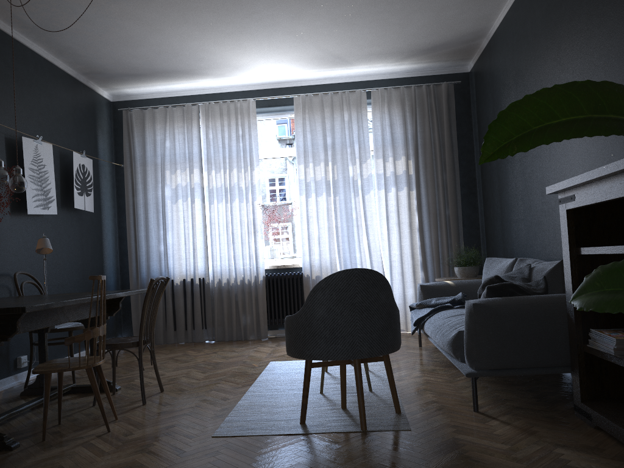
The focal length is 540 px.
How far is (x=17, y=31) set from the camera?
185 inches

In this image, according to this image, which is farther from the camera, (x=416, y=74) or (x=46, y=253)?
(x=416, y=74)

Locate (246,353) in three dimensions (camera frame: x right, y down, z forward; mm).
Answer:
(-637, 1080, 5250)

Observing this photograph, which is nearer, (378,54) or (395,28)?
(395,28)

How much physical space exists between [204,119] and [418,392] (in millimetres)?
4248

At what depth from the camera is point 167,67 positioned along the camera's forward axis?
574 cm

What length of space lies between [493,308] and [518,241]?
2227 mm

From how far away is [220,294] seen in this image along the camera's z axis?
6.24 meters

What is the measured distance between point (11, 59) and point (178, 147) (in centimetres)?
205

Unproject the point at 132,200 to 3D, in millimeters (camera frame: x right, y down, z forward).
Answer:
(-2108, -492, 6348)

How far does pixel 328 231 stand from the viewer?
6144 mm

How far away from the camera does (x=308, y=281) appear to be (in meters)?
6.17

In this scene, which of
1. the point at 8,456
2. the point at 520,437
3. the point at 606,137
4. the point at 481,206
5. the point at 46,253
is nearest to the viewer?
the point at 520,437

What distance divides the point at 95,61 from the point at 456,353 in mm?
4541

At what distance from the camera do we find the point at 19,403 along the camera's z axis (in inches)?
147

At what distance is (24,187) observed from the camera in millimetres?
3575

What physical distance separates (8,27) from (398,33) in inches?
136

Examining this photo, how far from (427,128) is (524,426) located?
4.11 metres

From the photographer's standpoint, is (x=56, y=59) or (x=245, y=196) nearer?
(x=56, y=59)

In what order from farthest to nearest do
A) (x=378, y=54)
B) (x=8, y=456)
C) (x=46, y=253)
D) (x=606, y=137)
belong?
(x=378, y=54), (x=46, y=253), (x=606, y=137), (x=8, y=456)

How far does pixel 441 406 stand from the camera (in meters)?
3.04

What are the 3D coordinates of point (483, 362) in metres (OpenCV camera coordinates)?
(0.91, 0.64, 2.87)

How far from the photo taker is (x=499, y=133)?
919mm
